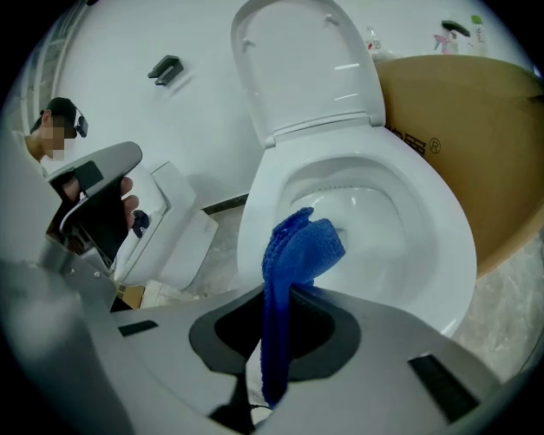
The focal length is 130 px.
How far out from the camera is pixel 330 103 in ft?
0.993

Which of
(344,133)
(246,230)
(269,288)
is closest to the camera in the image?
(269,288)

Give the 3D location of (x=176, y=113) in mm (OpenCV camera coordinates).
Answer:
(-610, -655, 592)

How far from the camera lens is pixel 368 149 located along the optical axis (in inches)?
9.33

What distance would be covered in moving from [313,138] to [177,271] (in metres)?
1.013

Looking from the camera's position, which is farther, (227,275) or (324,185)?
(227,275)

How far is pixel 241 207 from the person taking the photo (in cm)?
110.9

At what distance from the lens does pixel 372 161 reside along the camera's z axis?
0.781ft

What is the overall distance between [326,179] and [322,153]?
97mm

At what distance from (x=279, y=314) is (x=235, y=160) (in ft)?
2.971

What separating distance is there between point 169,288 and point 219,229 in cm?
64.8

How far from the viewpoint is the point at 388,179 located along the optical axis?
0.234m

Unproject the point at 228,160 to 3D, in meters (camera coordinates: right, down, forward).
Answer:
(-0.297, -0.387, 0.828)

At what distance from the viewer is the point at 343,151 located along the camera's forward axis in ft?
0.878

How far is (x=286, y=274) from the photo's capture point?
0.304 ft

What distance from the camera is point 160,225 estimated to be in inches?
24.32

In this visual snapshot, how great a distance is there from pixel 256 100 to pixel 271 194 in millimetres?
348

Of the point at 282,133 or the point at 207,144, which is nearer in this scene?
the point at 282,133

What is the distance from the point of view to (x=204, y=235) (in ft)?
3.073

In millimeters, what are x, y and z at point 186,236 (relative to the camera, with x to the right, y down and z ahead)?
(-584, 134, 808)

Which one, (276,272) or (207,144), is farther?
(207,144)

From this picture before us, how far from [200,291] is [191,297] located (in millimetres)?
97

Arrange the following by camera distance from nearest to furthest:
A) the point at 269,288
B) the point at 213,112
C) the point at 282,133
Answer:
the point at 269,288 → the point at 282,133 → the point at 213,112
